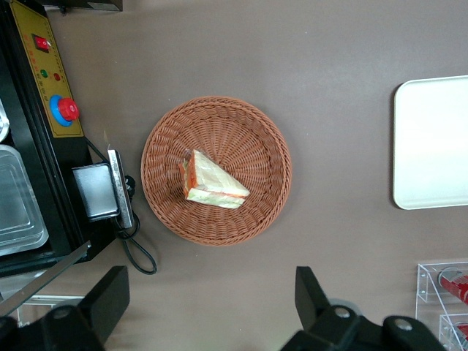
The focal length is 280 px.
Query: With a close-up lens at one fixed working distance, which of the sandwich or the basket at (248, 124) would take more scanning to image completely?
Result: the basket
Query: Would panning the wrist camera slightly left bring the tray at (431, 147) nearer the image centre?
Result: no
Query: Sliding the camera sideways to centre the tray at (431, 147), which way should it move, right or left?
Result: right
